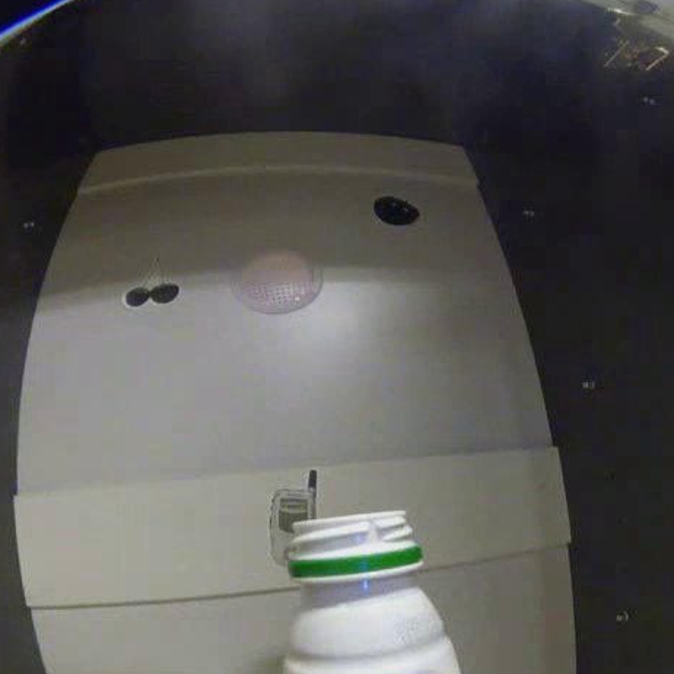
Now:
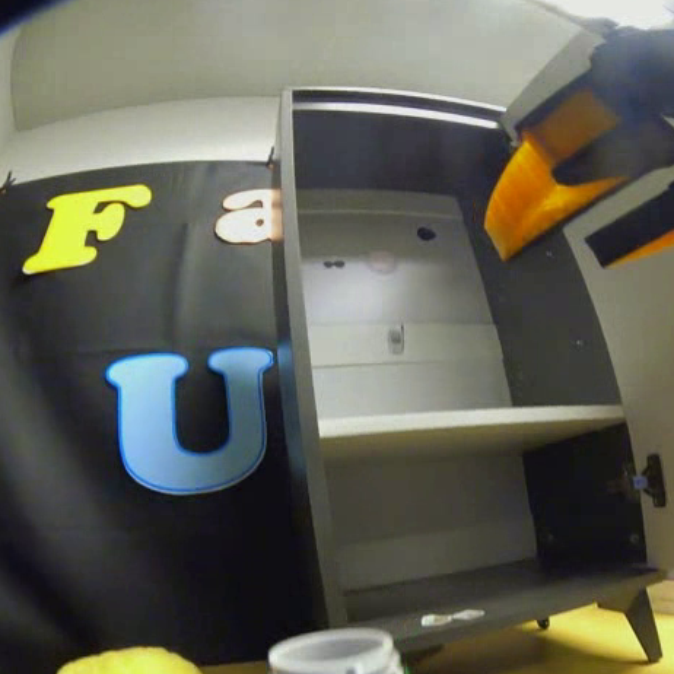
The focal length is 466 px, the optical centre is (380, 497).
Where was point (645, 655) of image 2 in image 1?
out of view
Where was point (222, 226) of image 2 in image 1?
hidden
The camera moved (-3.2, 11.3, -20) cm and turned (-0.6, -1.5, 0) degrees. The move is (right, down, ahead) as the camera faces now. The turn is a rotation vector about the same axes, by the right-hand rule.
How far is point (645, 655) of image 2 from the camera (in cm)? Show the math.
In image 1: out of view, so can't triangulate
Depth by eye ≈ 50.0 cm
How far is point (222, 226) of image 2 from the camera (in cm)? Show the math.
In image 1: hidden, so can't triangulate
Depth by eye ≈ 84.0 cm
